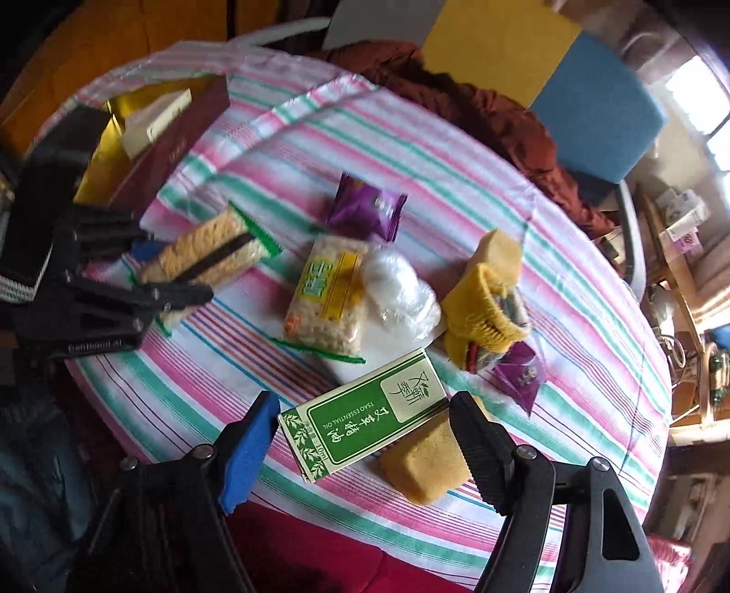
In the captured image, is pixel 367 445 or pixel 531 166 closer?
pixel 367 445

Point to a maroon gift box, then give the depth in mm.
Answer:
(174, 137), 233 mm

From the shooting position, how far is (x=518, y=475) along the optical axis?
0.062m

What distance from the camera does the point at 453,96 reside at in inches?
14.66

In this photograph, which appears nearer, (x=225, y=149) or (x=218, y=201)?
(x=218, y=201)

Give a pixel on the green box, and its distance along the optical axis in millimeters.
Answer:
(365, 420), 108 millimeters

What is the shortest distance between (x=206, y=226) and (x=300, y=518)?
9.93 inches

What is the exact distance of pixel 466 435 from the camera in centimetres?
9.4

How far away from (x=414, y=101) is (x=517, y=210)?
0.283 meters

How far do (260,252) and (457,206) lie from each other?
0.222 metres

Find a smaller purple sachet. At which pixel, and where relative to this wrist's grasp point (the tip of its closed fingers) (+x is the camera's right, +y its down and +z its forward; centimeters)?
[520, 372], offset (14.7, 1.3, 10.2)

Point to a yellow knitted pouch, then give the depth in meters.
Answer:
(484,297), 0.185 meters

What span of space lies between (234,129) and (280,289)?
0.812ft

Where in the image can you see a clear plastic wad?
(399, 292)

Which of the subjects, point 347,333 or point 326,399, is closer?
point 326,399

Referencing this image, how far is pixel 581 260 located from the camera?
1.071 feet

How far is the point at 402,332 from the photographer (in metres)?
0.208

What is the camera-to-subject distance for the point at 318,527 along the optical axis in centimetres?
16.4

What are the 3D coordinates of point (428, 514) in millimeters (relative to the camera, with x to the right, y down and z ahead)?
(55, 164, 190)

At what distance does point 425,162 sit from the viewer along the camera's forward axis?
12.14 inches

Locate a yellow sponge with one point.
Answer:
(427, 461)

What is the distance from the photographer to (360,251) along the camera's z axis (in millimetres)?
219

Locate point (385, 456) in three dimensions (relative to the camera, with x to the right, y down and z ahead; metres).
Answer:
(0.016, 0.099, 0.185)
